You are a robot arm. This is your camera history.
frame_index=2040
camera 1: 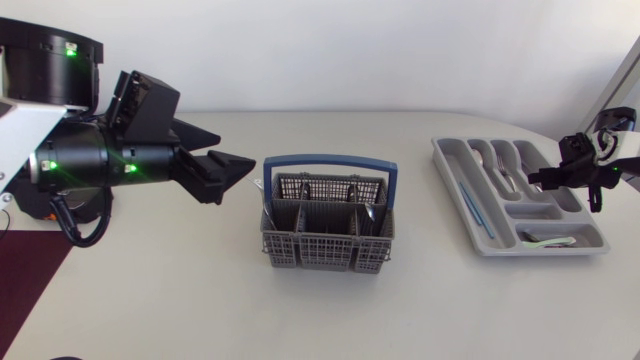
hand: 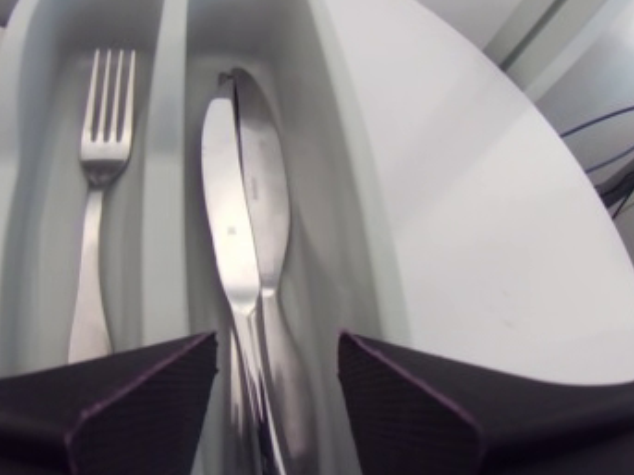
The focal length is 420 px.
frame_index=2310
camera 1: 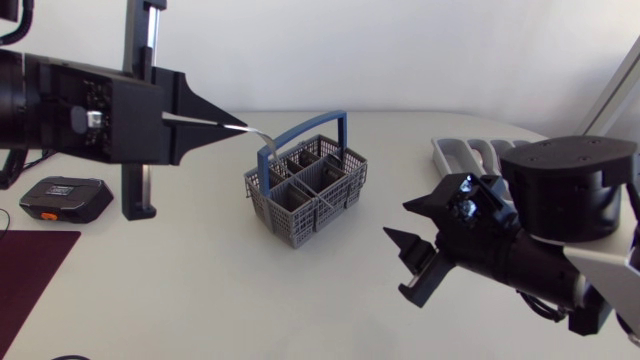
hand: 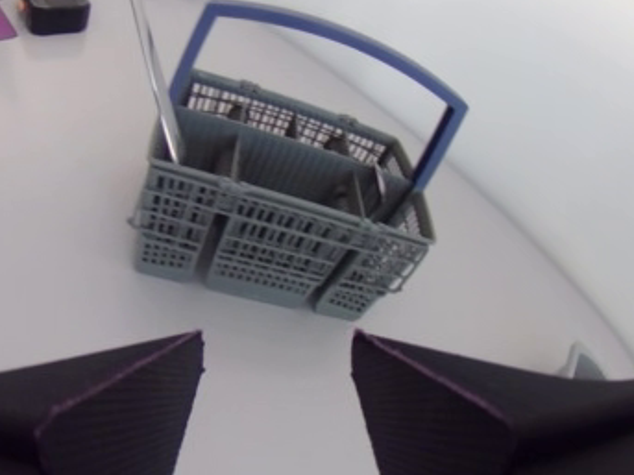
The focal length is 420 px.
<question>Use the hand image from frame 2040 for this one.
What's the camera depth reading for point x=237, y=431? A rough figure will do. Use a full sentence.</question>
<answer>In camera coordinates, point x=237, y=431 has a depth of 132mm.</answer>
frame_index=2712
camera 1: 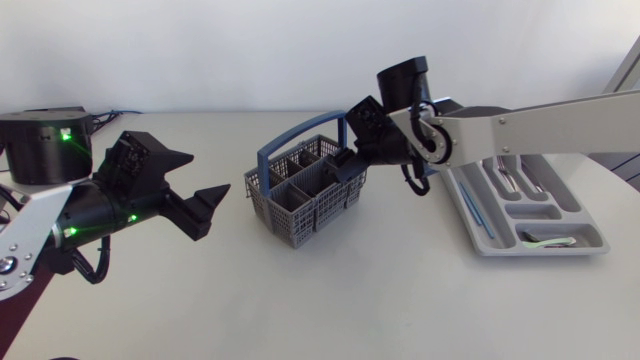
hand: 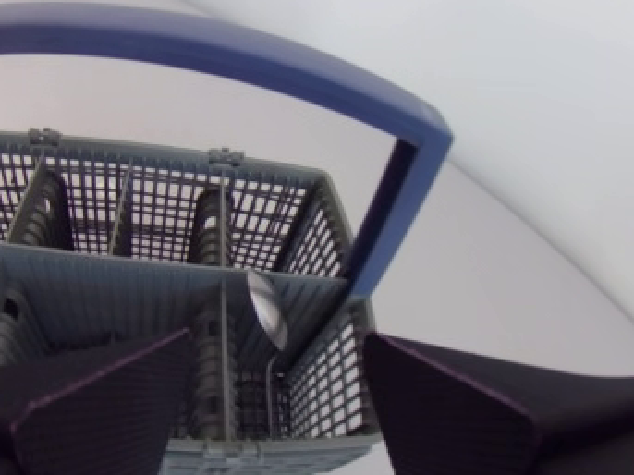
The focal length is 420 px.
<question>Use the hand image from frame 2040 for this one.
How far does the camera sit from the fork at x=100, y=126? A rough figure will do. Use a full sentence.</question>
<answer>Looking through the camera, the fork at x=100, y=126 is about 160mm away.</answer>
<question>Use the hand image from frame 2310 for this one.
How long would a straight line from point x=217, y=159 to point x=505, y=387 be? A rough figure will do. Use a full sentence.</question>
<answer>Point x=505, y=387 lies at a distance from point x=217, y=159 of about 300mm.</answer>
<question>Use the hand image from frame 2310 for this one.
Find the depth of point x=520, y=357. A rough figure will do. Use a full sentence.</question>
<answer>Judging by eye, point x=520, y=357 is 456mm from the camera.</answer>
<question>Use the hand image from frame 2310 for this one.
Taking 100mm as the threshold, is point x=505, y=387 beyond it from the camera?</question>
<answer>no</answer>
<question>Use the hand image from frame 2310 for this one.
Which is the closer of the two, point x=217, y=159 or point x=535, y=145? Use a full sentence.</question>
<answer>Looking at point x=217, y=159 and point x=535, y=145, what sits nearer the lens is point x=217, y=159.</answer>
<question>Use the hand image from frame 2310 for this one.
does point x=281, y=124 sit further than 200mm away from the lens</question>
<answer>yes</answer>
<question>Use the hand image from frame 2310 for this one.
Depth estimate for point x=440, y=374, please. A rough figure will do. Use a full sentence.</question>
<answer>The estimated depth of point x=440, y=374 from the camera is 75mm.</answer>
